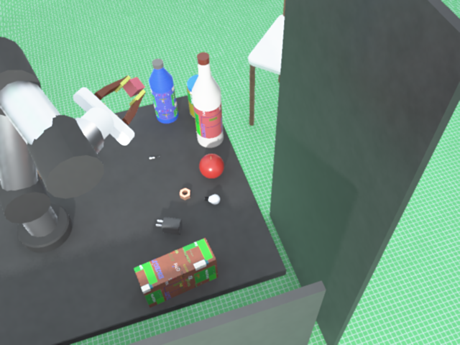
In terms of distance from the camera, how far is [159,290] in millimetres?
1050

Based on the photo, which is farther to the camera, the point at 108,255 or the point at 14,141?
the point at 108,255

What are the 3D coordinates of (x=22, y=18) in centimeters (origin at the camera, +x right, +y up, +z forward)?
(-142.6, 106.1, 329.5)

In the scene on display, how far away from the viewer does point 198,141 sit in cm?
138.8

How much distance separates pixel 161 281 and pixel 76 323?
0.229 metres

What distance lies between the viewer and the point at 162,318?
2.014m

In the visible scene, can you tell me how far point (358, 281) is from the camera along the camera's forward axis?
1.406 m

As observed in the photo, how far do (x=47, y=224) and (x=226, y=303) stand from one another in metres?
1.075

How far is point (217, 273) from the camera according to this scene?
111.9cm

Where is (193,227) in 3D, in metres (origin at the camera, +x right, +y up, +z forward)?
(-0.093, -0.140, 1.221)

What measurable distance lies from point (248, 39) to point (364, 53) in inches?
85.64

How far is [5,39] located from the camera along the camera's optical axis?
2.842 ft

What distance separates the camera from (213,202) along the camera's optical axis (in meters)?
1.245

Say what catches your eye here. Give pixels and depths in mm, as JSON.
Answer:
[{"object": "box", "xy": [177, 272], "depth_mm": 1045}]

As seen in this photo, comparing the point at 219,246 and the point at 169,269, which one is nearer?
the point at 169,269

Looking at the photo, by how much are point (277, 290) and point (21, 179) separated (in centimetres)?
134.0

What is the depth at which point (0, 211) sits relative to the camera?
1265 millimetres

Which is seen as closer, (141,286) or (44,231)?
(141,286)
